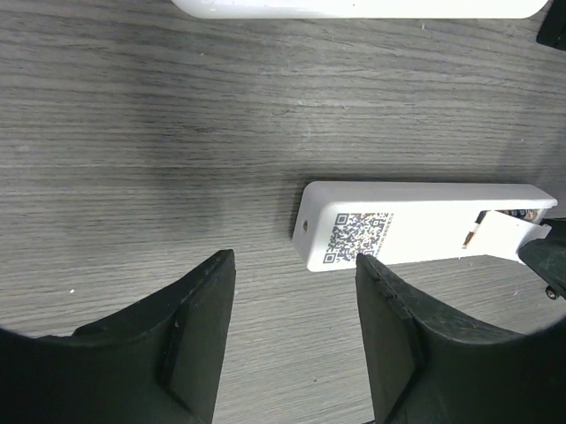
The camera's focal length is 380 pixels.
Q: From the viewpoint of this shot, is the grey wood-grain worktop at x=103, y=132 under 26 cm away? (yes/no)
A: Yes.
